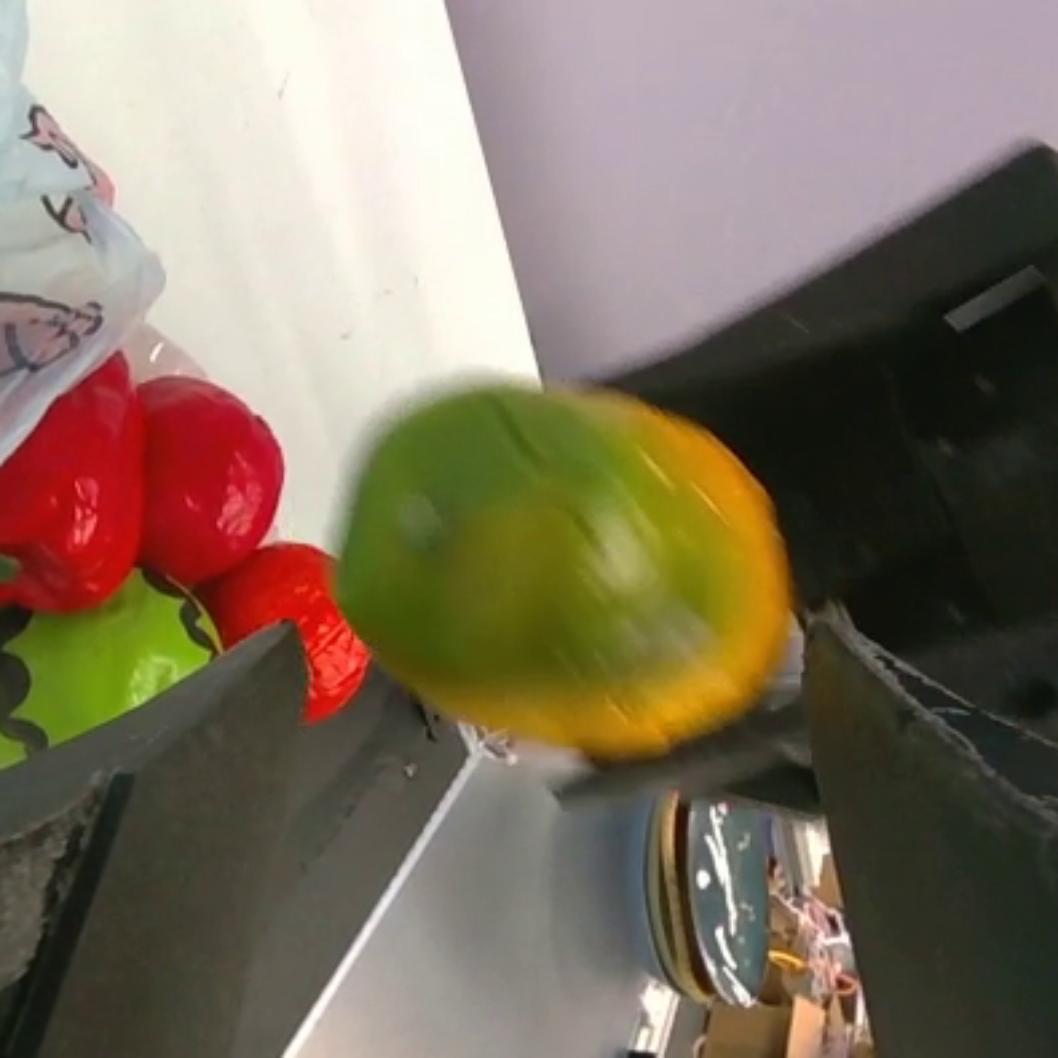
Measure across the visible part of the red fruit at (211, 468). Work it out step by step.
Actual span ~ 7.2 cm
Edges: (211, 384), (211, 579)
Span in pixels = 579 - 384 = 195 px
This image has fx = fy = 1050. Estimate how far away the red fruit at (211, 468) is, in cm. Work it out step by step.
Distance from the camera = focal length * actual span / span in pixels = 1050 * 7.2 / 195 = 38.8 cm
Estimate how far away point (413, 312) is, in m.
0.696
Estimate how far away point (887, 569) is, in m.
0.228
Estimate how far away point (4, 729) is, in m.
0.318
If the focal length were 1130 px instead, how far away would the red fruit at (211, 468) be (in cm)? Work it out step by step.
Distance from the camera = focal length * actual span / span in pixels = 1130 * 7.2 / 195 = 41.7 cm
